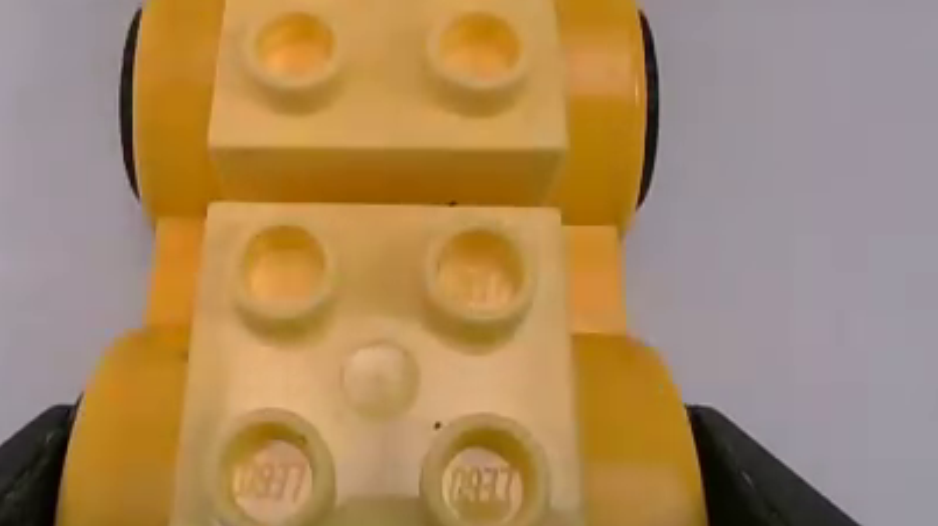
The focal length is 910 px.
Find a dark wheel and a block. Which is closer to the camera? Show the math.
Dark wheel: pixel (650, 152), depth ≈ 10.7 cm
Block: pixel (380, 517), depth ≈ 6.8 cm
Comparison: 6.8 < 10.7
Closer: block
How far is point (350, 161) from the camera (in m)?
0.080
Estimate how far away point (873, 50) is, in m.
0.133
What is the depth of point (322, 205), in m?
0.079
